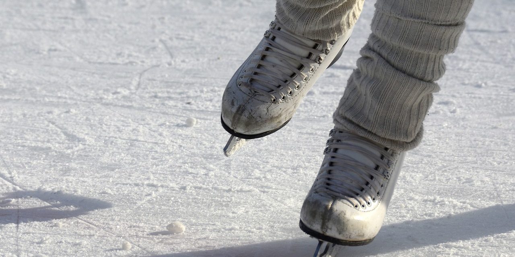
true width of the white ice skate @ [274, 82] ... 9 cm
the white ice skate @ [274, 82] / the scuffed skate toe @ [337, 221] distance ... 22 cm
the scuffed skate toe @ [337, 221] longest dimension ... 9 cm
